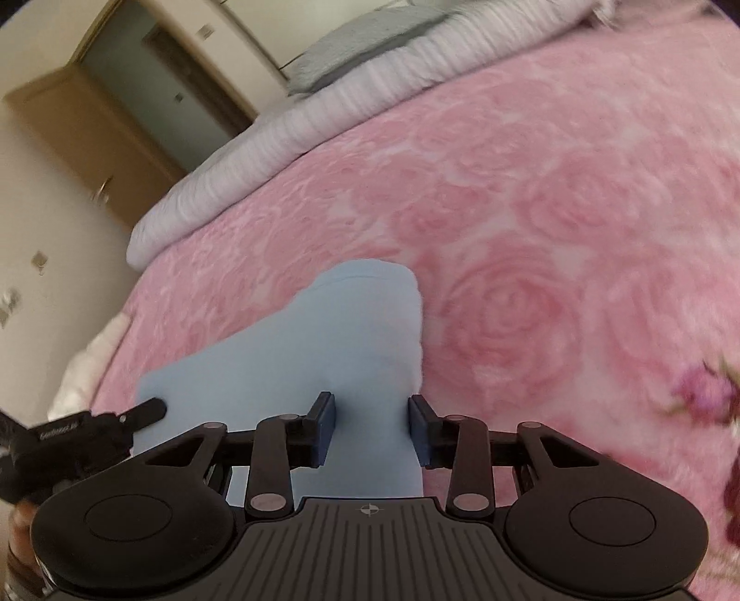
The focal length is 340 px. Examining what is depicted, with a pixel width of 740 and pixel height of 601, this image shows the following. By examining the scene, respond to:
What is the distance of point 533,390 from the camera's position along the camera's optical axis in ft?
0.517

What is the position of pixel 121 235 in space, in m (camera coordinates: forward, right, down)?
(1.701, -1.538, -0.537)

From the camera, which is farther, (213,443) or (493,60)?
(493,60)

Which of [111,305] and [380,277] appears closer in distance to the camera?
[380,277]

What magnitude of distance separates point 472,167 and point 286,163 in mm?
495

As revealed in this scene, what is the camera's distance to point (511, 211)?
25.3cm

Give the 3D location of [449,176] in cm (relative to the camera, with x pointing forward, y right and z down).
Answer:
(33.9, 8.5, -15.4)

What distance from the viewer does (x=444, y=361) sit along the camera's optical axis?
20.0 cm

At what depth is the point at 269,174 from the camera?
0.704 meters

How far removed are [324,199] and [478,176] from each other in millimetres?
242

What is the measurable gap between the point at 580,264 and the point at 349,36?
0.733 metres

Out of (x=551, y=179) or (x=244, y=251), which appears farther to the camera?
(x=244, y=251)

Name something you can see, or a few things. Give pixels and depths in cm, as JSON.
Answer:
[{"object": "ribbed lilac quilt", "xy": [259, 153], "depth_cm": 66.6}, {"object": "pink rose-patterned fleece blanket", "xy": [531, 222], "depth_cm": 23.2}]

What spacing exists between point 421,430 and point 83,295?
2.072 meters

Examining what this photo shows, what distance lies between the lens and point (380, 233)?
344 millimetres

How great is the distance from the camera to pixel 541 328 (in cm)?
17.6

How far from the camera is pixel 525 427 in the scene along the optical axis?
86 millimetres

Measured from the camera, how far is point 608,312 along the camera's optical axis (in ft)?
0.511
